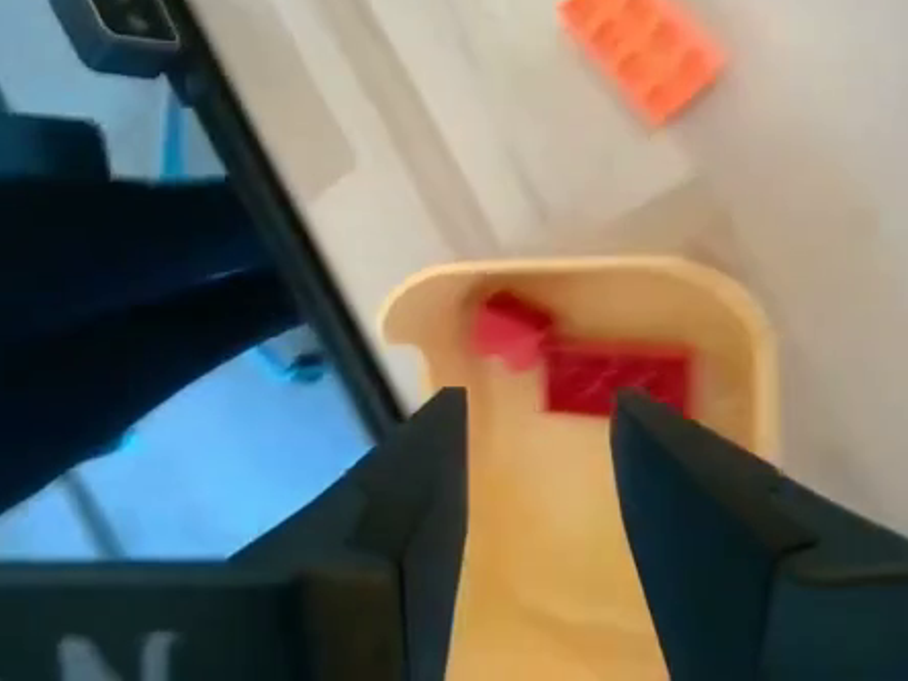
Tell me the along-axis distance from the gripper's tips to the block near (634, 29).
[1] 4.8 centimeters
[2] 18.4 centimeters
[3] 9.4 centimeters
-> 2
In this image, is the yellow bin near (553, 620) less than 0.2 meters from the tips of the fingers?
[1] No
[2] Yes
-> 1
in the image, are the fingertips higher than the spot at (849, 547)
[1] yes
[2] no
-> 1
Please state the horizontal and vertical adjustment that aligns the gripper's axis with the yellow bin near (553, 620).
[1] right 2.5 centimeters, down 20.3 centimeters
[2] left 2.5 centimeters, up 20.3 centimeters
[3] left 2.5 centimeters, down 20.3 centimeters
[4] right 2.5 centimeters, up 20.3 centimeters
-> 1
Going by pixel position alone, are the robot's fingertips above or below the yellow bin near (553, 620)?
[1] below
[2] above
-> 2
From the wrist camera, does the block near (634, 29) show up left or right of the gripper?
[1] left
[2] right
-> 2
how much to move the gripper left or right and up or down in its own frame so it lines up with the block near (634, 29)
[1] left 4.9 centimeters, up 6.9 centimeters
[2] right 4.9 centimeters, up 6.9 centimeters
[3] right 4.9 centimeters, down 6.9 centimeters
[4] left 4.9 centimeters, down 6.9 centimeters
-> 2
